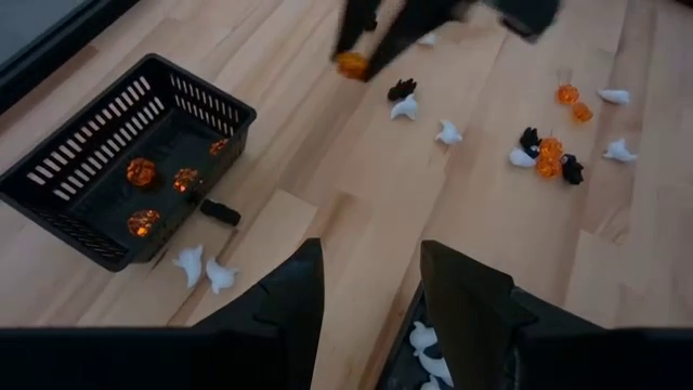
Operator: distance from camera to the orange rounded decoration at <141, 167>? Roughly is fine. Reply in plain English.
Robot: The camera is separated from the orange rounded decoration at <141, 167> by 30 centimeters.
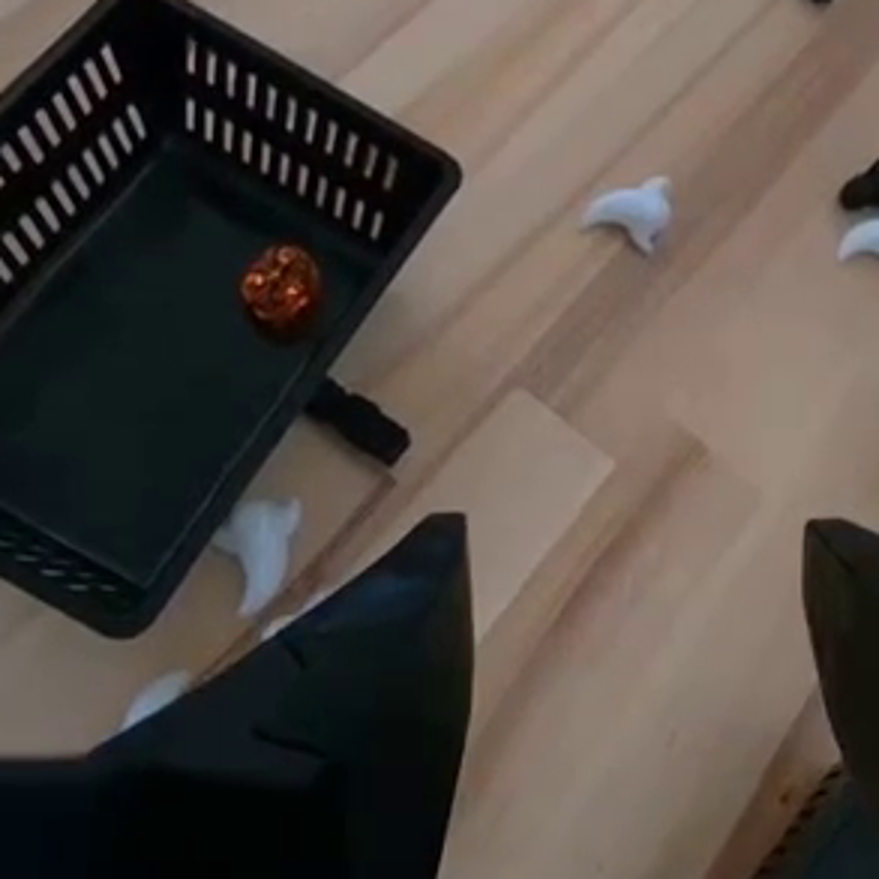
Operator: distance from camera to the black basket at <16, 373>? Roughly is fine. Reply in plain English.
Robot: The camera is separated from the black basket at <16, 373> by 28 centimeters.
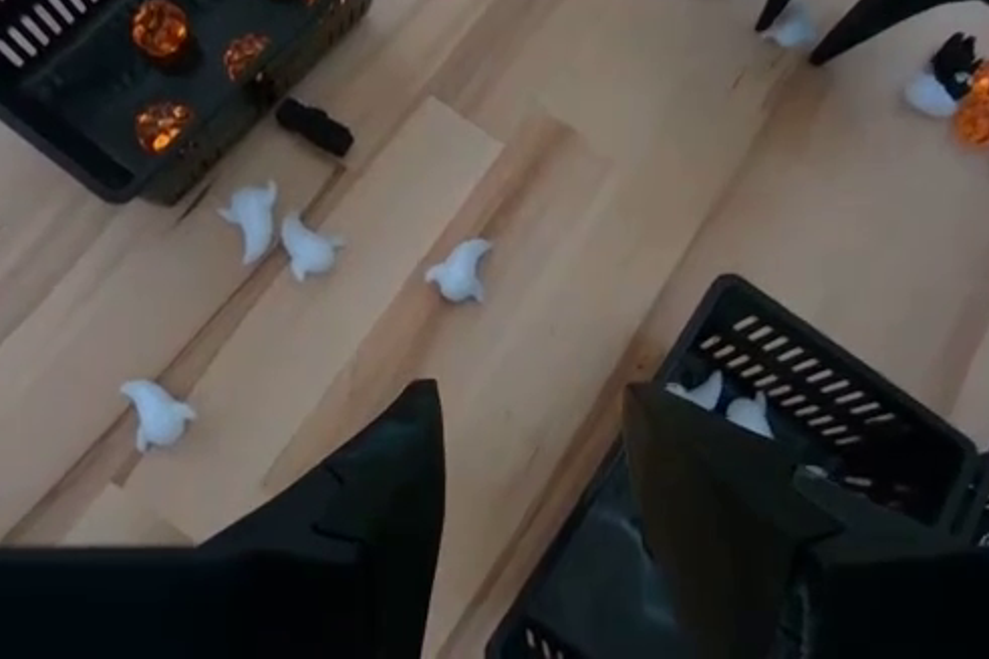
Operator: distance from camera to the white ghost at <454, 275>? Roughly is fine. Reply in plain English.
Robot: The camera is separated from the white ghost at <454, 275> by 27 centimeters.
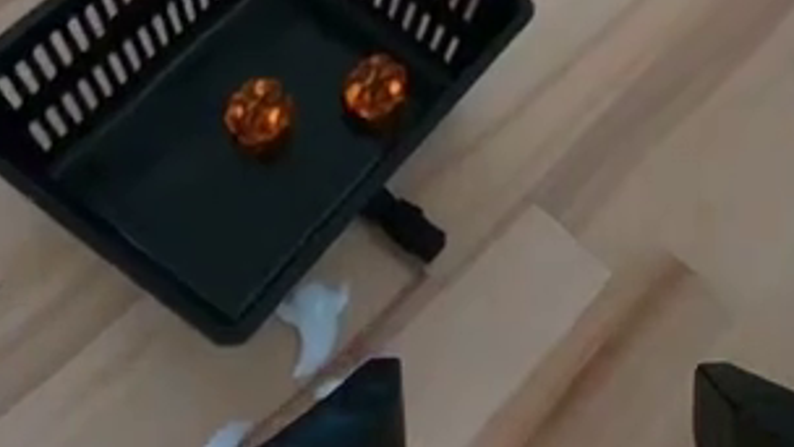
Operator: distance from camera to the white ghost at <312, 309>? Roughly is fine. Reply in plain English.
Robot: The camera is separated from the white ghost at <312, 309> by 29 centimeters.
